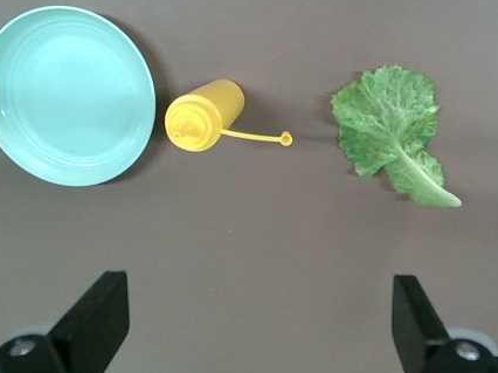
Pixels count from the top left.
The left-right offset of the mint-green plate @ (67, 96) with respect to the end effector is 24.4 cm to the left.
The gap between the jaw tips and the yellow squeeze bottle is about 21.6 cm.
For a straight-on approach to the green lettuce leaf, shift the end effector 11.7 cm to the right and 1.0 cm up.
In the pointing direction, the distance still to close between the jaws and the green lettuce leaf is 32.3 cm.
